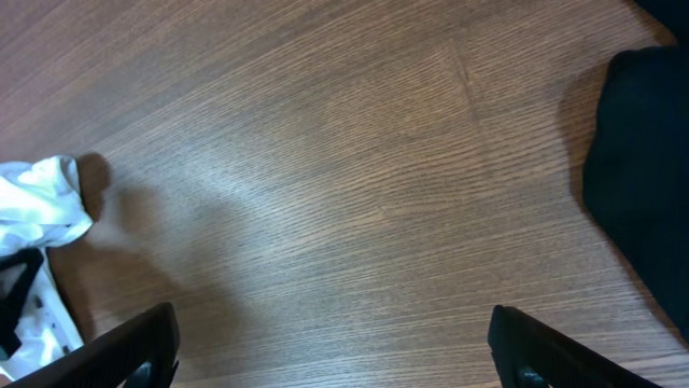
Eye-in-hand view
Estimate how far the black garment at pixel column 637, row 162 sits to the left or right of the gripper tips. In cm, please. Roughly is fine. 16 to the right
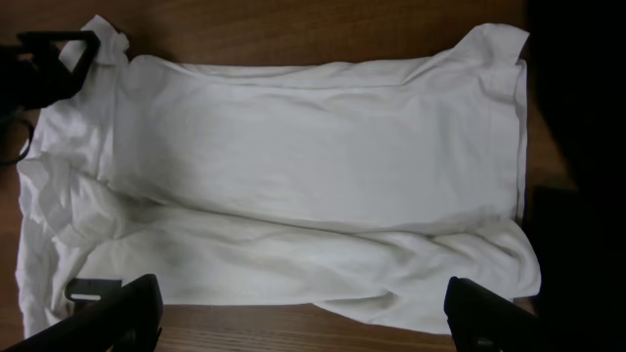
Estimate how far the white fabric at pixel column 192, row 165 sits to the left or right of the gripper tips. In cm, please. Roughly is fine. 15 to the left
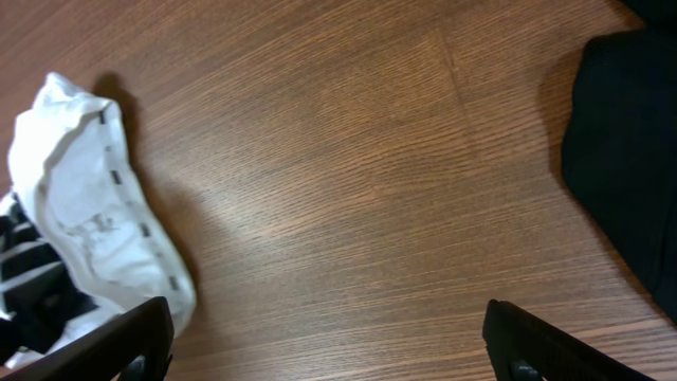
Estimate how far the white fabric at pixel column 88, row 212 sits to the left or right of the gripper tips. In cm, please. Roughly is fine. 21 to the left
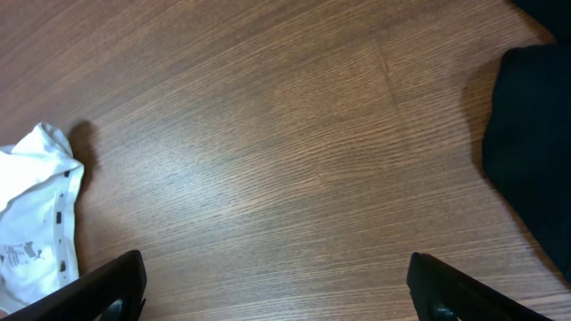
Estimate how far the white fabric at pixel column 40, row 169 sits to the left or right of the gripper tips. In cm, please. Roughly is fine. 28 to the left
